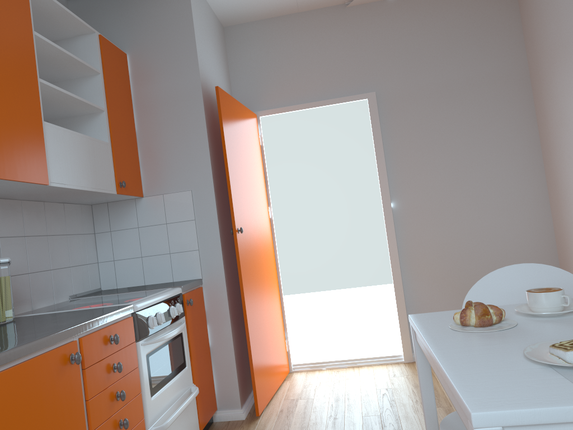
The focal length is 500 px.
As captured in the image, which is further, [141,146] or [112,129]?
[141,146]

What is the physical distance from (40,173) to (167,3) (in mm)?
1592

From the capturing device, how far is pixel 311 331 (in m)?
10.6

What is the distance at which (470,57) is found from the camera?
3719 mm

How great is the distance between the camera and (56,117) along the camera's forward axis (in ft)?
9.14

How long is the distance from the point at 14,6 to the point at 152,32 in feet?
3.81

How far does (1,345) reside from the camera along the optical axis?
142 centimetres

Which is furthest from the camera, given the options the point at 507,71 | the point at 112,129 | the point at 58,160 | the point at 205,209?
the point at 507,71

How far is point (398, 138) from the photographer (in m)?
3.79

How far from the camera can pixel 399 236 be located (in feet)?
12.4

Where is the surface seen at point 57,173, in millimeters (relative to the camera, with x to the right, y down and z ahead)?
(-964, -163, 2237)

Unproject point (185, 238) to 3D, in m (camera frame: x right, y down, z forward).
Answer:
(-0.53, 0.18, 3.07)

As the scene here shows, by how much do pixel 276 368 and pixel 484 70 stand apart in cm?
266

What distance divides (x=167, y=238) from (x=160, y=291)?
2.13 ft

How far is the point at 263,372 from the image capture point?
3.15 m

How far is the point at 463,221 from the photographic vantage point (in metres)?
3.70

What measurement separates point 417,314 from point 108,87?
2153mm

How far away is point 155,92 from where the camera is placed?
10.3 ft

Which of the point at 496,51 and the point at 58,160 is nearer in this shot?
the point at 58,160

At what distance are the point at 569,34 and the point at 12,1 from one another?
301 centimetres

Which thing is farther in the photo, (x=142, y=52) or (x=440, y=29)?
(x=440, y=29)

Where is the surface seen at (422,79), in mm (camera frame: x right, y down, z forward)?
(1148, -989, 3769)

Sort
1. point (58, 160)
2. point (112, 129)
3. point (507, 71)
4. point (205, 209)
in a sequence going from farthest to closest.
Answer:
point (507, 71) → point (205, 209) → point (112, 129) → point (58, 160)
